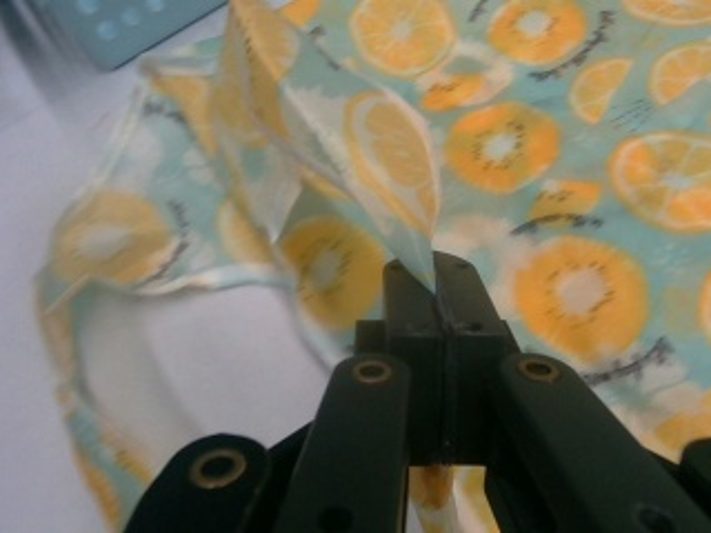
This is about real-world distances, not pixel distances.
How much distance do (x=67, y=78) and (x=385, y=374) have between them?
0.985 ft

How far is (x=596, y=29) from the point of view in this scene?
0.712 feet

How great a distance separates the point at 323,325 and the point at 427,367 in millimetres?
101

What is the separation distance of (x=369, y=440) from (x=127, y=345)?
0.548 ft

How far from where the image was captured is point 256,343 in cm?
18.7

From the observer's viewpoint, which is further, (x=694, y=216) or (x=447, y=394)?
(x=694, y=216)

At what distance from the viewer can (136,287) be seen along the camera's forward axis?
0.685ft

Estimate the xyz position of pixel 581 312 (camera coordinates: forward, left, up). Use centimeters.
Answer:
(16.4, -7.9, -1.6)

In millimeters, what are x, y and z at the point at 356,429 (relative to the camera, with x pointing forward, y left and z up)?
(61, 0, -20)

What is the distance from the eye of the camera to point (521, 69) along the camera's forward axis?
21.9 centimetres

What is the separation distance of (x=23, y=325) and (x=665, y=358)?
0.253 m

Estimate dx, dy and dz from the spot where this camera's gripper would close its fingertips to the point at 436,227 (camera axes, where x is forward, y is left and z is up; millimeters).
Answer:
(78, -17, 22)

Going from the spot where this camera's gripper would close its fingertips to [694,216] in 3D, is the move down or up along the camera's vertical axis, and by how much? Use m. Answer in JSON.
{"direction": "up", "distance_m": 0.025}

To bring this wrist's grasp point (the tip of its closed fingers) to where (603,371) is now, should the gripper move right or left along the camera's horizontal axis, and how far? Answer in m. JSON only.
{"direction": "right", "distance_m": 0.066}

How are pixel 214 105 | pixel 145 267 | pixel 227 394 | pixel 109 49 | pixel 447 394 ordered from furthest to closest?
pixel 109 49
pixel 214 105
pixel 145 267
pixel 227 394
pixel 447 394

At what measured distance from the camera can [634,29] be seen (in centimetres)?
21.2

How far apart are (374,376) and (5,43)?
1.188ft

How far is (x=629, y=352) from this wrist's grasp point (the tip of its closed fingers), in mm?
90

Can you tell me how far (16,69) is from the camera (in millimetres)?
299

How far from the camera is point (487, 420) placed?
0.079 metres

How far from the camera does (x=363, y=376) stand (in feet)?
0.245

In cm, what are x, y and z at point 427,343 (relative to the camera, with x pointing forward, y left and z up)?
(8.2, -1.2, -1.3)

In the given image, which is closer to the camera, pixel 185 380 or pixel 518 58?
pixel 185 380

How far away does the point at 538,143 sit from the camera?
0.200 metres

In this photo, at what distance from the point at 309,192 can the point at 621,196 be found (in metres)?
0.123

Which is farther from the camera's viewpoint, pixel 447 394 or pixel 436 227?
pixel 436 227

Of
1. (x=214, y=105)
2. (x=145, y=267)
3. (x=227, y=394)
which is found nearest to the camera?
(x=227, y=394)
